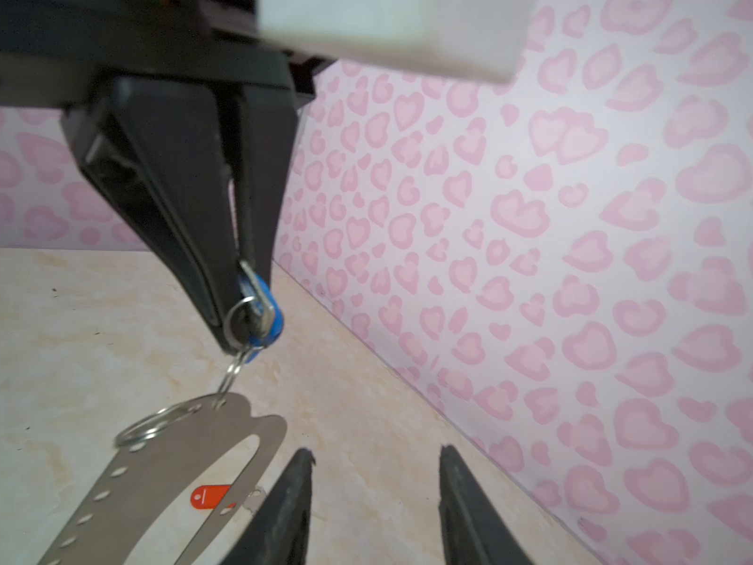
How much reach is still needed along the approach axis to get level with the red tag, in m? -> 0.14
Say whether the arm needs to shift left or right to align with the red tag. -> left
